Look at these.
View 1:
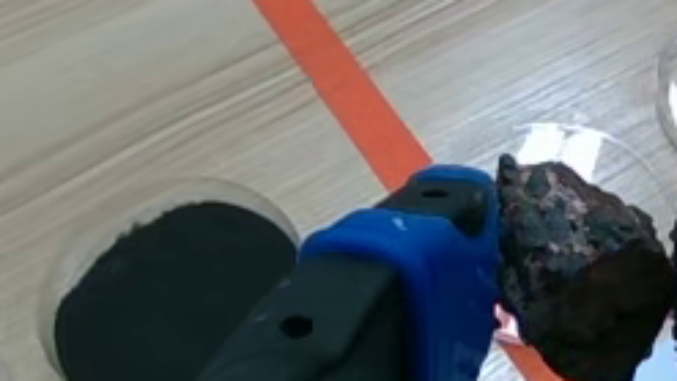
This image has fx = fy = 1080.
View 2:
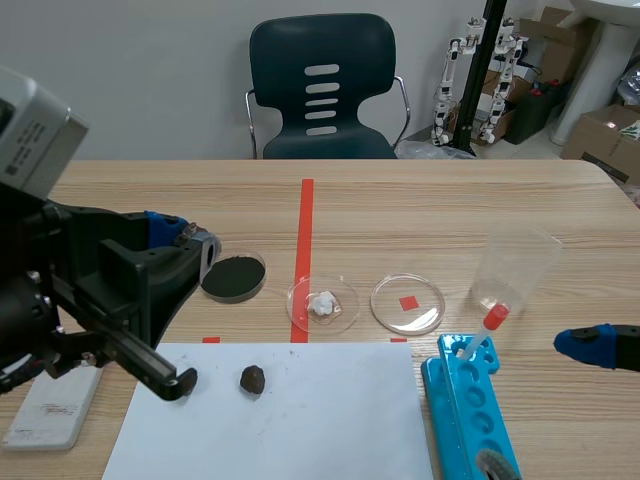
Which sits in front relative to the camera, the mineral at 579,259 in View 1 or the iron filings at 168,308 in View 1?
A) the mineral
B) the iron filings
A) the mineral
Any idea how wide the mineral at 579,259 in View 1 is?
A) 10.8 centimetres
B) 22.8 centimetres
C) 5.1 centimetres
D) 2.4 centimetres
D) 2.4 centimetres
